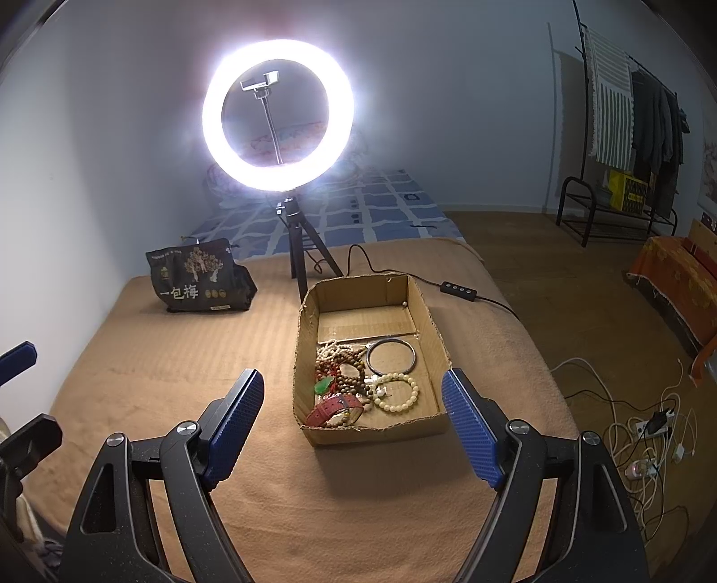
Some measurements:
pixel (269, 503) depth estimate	234 millimeters
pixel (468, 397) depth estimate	93 millimeters
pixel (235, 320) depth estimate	499 millimeters
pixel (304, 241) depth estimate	781 millimeters
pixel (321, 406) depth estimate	269 millimeters
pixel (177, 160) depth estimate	875 millimeters
